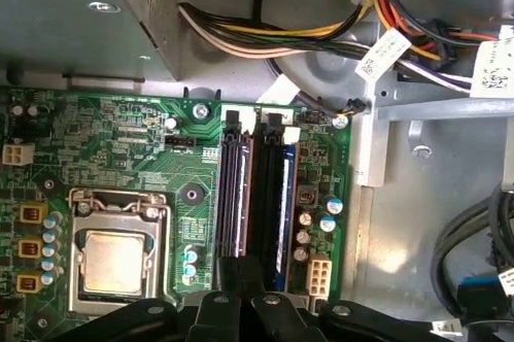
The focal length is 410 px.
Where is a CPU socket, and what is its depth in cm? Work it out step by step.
Position in the image: (121, 227)
Edges: (71, 252), (167, 252)
Span in pixels = 167 - 71 = 96 px
Actual span: about 5.0 cm
Depth = focal length * actual span / span in pixels = 410 * 5.0 / 96 = 21.4 cm
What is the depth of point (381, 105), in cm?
21.6
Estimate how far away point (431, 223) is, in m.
0.23
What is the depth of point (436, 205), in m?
0.23
